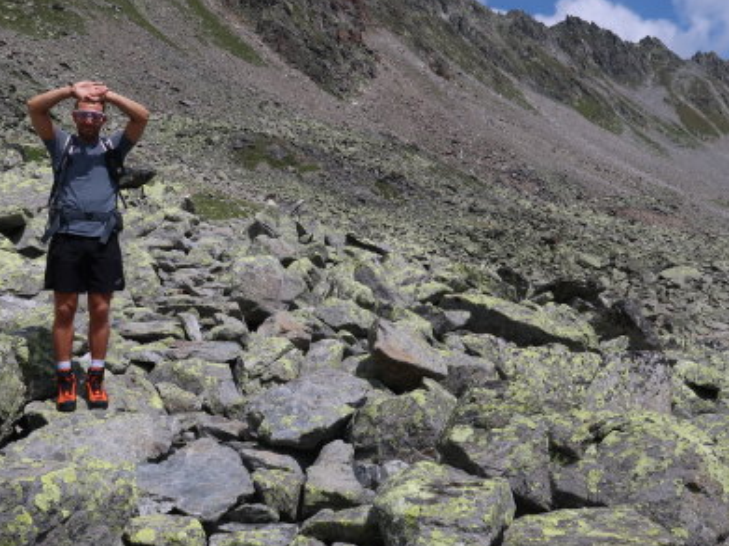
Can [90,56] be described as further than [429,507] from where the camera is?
Yes

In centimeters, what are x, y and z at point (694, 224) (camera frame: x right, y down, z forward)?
(2844, -417, 6106)

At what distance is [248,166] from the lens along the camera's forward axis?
39.2 meters

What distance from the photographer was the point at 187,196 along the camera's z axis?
70.0 ft

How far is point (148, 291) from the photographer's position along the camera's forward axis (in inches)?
472

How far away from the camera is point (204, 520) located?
645 cm

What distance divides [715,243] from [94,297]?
166ft

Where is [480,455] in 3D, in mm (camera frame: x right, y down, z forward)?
(1110, 1745, 6929)

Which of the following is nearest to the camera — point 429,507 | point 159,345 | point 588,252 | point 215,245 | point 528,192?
point 429,507

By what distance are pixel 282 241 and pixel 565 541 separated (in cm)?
1201

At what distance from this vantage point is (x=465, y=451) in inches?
277

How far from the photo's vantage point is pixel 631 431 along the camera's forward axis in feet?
23.9

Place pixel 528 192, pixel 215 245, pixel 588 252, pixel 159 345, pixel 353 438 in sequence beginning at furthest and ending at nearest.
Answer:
pixel 528 192
pixel 588 252
pixel 215 245
pixel 159 345
pixel 353 438

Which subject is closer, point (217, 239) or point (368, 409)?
point (368, 409)

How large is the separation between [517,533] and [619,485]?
1.42 meters

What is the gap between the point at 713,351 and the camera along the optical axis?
72.4 ft

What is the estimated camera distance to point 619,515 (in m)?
6.17

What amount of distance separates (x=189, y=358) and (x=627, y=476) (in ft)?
17.9

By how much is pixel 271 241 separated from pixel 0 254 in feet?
20.1

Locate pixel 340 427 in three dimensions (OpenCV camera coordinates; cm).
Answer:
(-26, 172, 817)

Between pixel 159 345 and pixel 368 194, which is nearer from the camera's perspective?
pixel 159 345

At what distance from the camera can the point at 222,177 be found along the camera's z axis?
34.9m

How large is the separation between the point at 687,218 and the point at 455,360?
60.4 m
